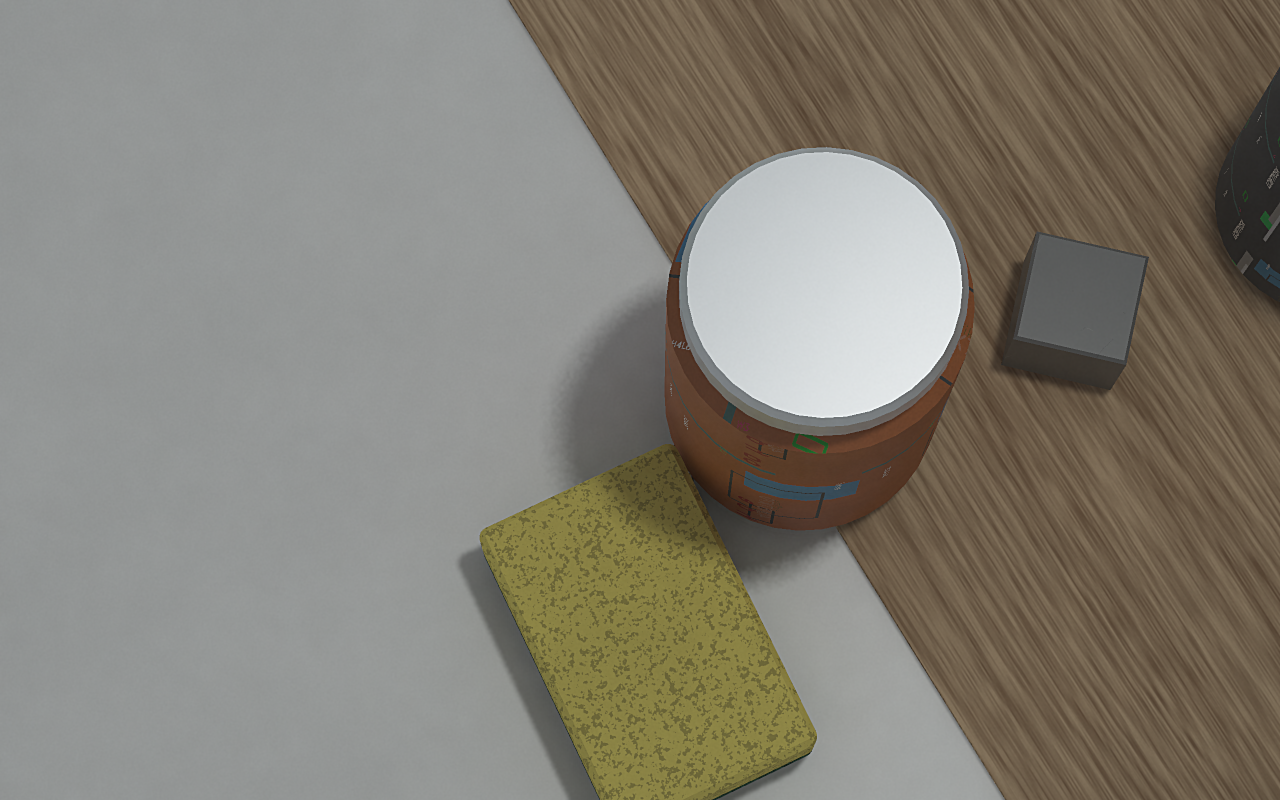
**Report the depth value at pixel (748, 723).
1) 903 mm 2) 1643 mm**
1) 903 mm

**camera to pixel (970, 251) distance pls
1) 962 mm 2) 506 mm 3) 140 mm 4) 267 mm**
1) 962 mm

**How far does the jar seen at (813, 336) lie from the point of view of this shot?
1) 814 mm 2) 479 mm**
1) 814 mm

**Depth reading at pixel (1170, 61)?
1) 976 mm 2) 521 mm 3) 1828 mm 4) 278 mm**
1) 976 mm

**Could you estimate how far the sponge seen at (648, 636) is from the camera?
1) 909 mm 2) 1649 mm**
1) 909 mm

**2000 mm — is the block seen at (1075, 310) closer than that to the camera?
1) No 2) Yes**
2) Yes

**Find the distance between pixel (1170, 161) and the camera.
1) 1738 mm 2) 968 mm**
2) 968 mm

